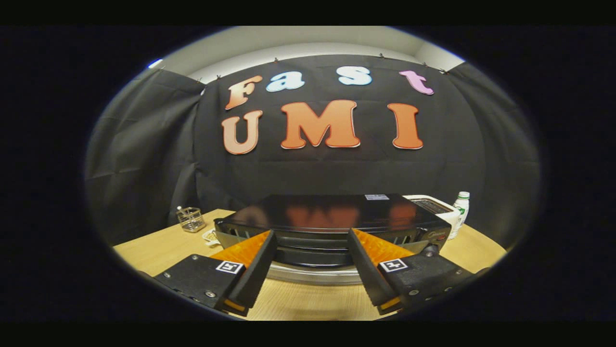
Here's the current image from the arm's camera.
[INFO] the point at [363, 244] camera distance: 12.0 cm
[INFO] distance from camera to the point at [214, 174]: 90.9 cm
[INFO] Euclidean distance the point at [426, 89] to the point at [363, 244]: 95.9 cm
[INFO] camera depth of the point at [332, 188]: 77.6 cm
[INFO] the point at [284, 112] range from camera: 74.5 cm
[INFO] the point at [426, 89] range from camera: 54.3 cm
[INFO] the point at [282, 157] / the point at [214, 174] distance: 51.4 cm
